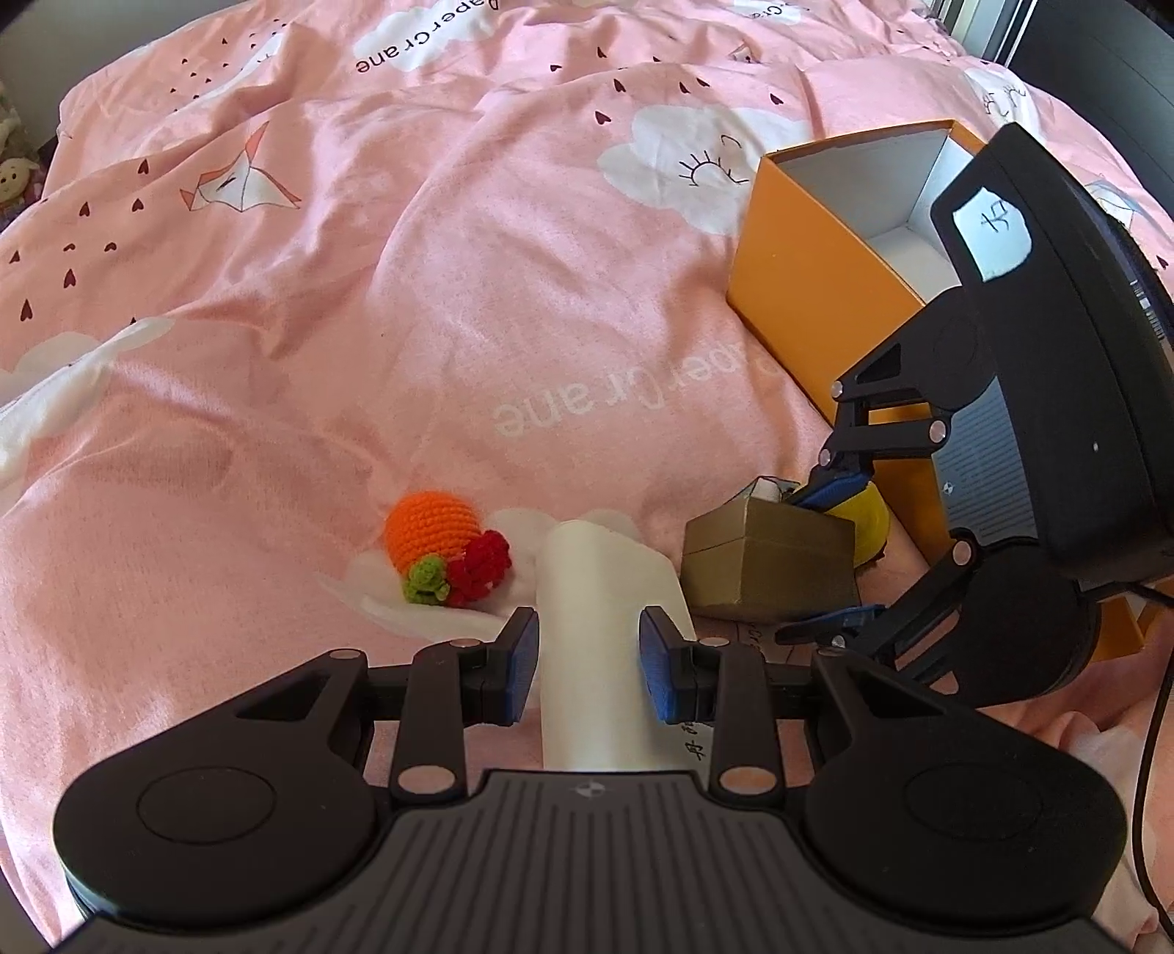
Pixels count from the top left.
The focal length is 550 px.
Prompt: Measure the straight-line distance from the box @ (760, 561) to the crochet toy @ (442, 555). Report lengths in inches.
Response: 4.7in

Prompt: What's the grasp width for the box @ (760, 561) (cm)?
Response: 4.7cm

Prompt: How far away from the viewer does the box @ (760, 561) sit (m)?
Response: 0.188m

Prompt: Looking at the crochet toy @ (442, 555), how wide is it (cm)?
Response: 4.2cm

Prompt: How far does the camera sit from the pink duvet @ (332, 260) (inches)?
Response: 10.5in

